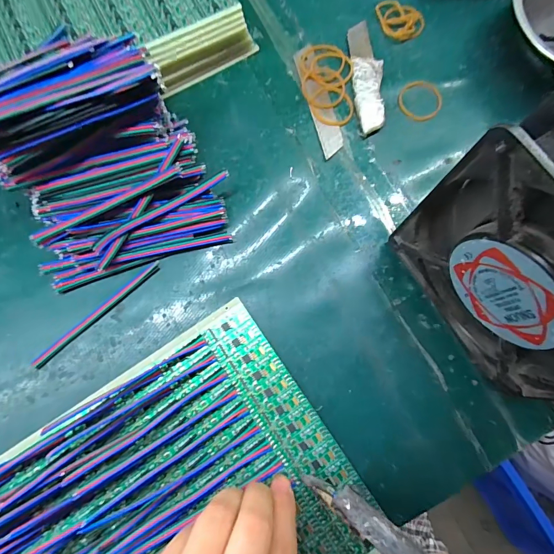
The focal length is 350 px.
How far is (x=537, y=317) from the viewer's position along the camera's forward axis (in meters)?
0.156

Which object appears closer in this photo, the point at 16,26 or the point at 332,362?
the point at 332,362

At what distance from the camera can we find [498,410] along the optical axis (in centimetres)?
21.3

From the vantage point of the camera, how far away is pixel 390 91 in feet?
0.869

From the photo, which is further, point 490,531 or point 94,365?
point 490,531

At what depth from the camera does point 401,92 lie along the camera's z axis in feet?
0.870

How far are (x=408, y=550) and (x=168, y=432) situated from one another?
0.136m

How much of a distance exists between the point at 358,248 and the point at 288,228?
0.050 m

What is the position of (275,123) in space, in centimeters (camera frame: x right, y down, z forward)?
(-0.1, -11.3, 25.8)

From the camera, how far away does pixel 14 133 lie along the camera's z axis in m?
0.184

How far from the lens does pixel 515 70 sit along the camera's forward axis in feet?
0.900

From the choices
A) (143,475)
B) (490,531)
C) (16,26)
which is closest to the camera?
(143,475)

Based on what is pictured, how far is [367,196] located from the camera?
0.806ft

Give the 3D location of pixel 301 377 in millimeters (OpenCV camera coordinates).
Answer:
(15, 62, 217)

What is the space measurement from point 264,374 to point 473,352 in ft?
0.433

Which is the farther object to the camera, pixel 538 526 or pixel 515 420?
pixel 538 526

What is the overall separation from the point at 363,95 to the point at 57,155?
0.209 meters

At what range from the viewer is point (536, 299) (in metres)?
0.152

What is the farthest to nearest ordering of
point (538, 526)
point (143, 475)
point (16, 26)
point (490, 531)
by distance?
1. point (490, 531)
2. point (538, 526)
3. point (16, 26)
4. point (143, 475)

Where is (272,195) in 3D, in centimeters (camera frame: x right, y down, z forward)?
(-0.3, -5.7, 24.3)

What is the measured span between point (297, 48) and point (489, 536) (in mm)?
1104

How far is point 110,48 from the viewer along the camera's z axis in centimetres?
20.4

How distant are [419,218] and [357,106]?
0.367 feet
